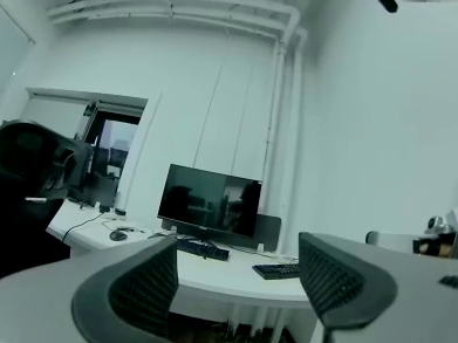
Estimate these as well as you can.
Prompt: How wide is the black monitor at 197,197 from the gripper's point of view?
Response: 34.6 cm

Prompt: What's the physical length of the black monitor at 197,197?
Response: 60.7 cm

Prompt: Quick check: how far is the keyboard at 278,271 from the black monitor at 197,197?
Response: 63.1 cm

Prompt: please estimate depth for the keyboard at 278,271
Response: 72.8 cm

Prompt: Camera distance of the black monitor at 197,197?
Response: 107.5 cm

